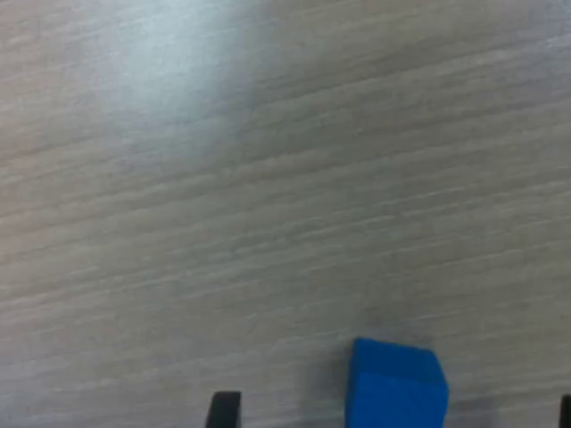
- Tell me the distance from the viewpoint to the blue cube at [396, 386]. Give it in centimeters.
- about 15.0 centimeters
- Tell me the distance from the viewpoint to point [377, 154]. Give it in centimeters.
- about 16.9 centimeters
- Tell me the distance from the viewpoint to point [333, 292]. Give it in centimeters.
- about 17.6 centimeters
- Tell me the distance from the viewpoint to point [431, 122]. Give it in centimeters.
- about 16.6 centimeters
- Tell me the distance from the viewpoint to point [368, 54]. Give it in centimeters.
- about 16.6 centimeters
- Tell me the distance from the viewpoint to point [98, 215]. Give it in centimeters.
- about 18.1 centimeters
